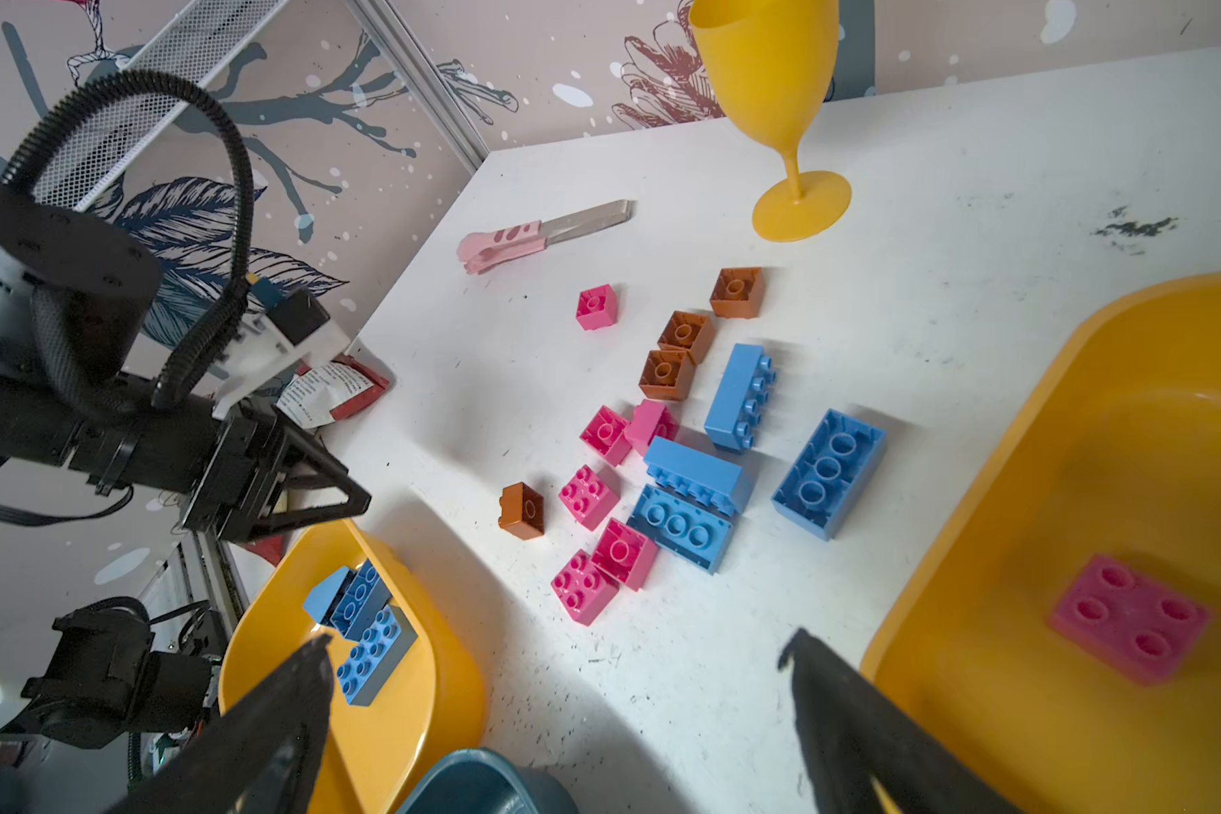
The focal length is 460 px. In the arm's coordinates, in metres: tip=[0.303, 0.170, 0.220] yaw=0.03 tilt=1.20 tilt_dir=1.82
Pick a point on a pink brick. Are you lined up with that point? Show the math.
Pink brick: at (1105, 599)
Going straight down, the gripper lands at: (762, 735)
Gap right in the image ≈ 0.146 m
Gap up in the image ≈ 0.034 m
Image right, in the arm's axes = (cos(yaw), sin(yaw)) = (cos(0.03), sin(0.03)) = (1.000, 0.030)
Image up, in the arm's axes = (-sin(yaw), cos(yaw)) = (-0.030, 1.000)
Move = gap right × image right + gap up × image up = 0.146 × (1.000, 0.030) + 0.034 × (-0.030, 1.000) = (0.145, 0.038) m
Goal = tip + move = (0.303, 0.170) + (0.145, 0.038) = (0.448, 0.208) m
Distance to move = √(0.145² + 0.038²) = 0.150 m
Lined up (within 0.02 m)? 0.150 ≥ 0.02, so no
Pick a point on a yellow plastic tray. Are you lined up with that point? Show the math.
Yellow plastic tray: at (389, 738)
Going straight down, the gripper lands at: (762, 735)
Gap right in the image ≈ -0.270 m
Gap up in the image ≈ 0.011 m
Image right, in the arm's axes = (cos(yaw), sin(yaw)) = (cos(0.03), sin(0.03)) = (1.000, 0.030)
Image up, in the arm's axes = (-sin(yaw), cos(yaw)) = (-0.030, 1.000)
Move = gap right × image right + gap up × image up = -0.270 × (1.000, 0.030) + 0.011 × (-0.030, 1.000) = (-0.270, 0.003) m
Goal = tip + move = (0.303, 0.170) + (-0.270, 0.003) = (0.033, 0.173) m
Distance to move = √((-0.270)² + 0.003²) = 0.270 m
Lined up (within 0.02 m)? 0.270 ≥ 0.02, so no
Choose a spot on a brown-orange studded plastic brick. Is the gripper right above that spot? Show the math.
Brown-orange studded plastic brick: at (740, 282)
Going straight down, the gripper lands at: (762, 735)
Gap right in the image ≈ 0.062 m (measured in the arm's xy plane; from this camera angle, the point appears left of the landing spot)
Gap up in the image ≈ 0.268 m
Image right, in the arm's axes = (cos(yaw), sin(yaw)) = (cos(0.03), sin(0.03)) = (1.000, 0.030)
Image up, in the arm's axes = (-sin(yaw), cos(yaw)) = (-0.030, 1.000)
Move = gap right × image right + gap up × image up = 0.062 × (1.000, 0.030) + 0.268 × (-0.030, 1.000) = (0.054, 0.270) m
Goal = tip + move = (0.303, 0.170) + (0.054, 0.270) = (0.357, 0.440) m
Distance to move = √(0.054² + 0.270²) = 0.275 m
Lined up (within 0.02 m)? 0.275 ≥ 0.02, so no
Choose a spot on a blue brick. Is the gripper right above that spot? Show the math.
Blue brick: at (818, 493)
Going straight down, the gripper lands at: (762, 735)
Gap right in the image ≈ 0.062 m
Gap up in the image ≈ 0.104 m
Image right, in the arm's axes = (cos(yaw), sin(yaw)) = (cos(0.03), sin(0.03)) = (1.000, 0.030)
Image up, in the arm's axes = (-sin(yaw), cos(yaw)) = (-0.030, 1.000)
Move = gap right × image right + gap up × image up = 0.062 × (1.000, 0.030) + 0.104 × (-0.030, 1.000) = (0.059, 0.106) m
Goal = tip + move = (0.303, 0.170) + (0.059, 0.106) = (0.362, 0.276) m
Distance to move = √(0.059² + 0.106²) = 0.121 m
Lined up (within 0.02 m)? 0.121 ≥ 0.02, so no
